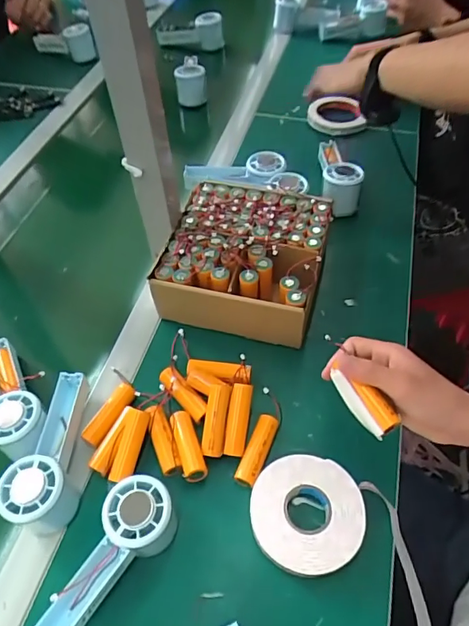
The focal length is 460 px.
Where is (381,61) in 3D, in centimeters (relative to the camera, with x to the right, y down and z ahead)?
(19.1, -32.6, 60.3)

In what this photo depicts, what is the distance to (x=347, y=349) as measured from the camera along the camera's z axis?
0.424 metres

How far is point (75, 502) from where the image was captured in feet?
1.469

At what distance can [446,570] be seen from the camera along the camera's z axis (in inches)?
18.86

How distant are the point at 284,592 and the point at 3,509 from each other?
0.253 meters

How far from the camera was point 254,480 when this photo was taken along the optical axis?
0.439 m

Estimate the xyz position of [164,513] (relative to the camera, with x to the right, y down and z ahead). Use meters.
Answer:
(-0.059, 0.169, 0.385)

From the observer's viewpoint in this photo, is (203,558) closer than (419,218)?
Yes

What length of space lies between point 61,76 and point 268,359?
107.3cm

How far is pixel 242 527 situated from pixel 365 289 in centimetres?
33.2

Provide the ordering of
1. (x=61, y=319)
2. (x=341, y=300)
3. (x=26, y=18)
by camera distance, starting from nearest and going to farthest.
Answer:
(x=341, y=300)
(x=26, y=18)
(x=61, y=319)

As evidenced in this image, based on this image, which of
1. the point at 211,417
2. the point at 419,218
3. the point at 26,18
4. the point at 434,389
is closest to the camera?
the point at 434,389

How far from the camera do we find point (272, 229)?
56.9cm

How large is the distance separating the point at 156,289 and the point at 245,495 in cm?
24.2

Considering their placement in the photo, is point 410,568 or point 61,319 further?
point 61,319

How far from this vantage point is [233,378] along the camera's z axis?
1.640 ft

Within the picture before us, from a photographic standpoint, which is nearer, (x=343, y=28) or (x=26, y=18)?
(x=26, y=18)

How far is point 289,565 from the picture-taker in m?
0.393

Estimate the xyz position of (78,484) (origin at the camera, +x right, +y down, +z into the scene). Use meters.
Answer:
(-0.155, 0.171, 0.455)

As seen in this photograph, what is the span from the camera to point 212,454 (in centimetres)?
45.1

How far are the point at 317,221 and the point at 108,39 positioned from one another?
30.9cm

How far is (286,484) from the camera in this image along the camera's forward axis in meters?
0.432

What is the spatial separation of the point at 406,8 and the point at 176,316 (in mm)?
1117
